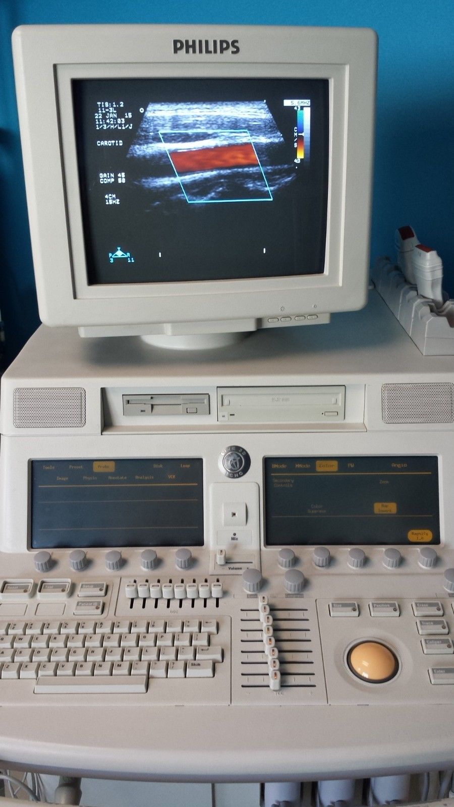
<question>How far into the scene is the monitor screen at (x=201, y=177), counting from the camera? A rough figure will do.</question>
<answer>about 115 cm</answer>
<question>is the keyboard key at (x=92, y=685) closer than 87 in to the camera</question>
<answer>yep</answer>
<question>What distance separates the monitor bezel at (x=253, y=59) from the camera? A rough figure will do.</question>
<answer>about 110 cm</answer>
